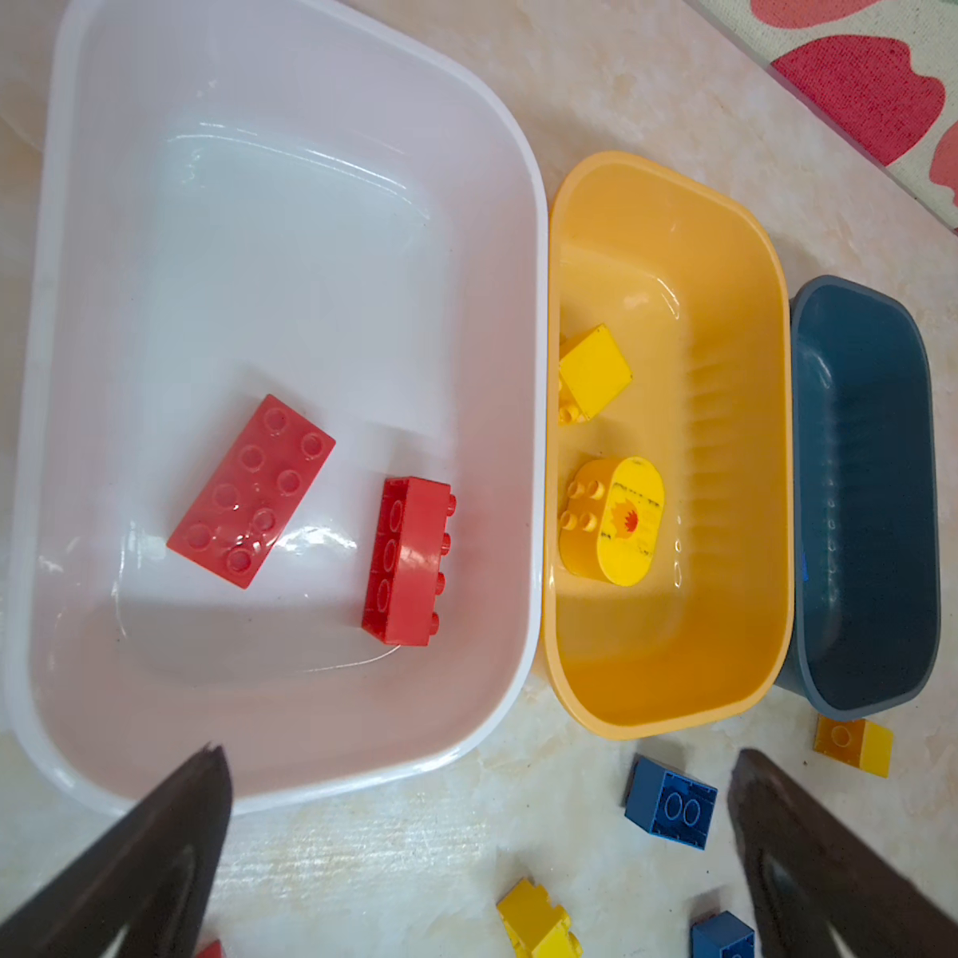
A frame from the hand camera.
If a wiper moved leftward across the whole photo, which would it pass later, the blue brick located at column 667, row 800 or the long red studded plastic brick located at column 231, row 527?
the long red studded plastic brick
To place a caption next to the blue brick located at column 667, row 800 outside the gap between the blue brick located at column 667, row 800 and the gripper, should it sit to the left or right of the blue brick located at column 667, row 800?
right
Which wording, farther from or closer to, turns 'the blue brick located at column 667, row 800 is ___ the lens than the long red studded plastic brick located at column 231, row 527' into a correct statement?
farther from
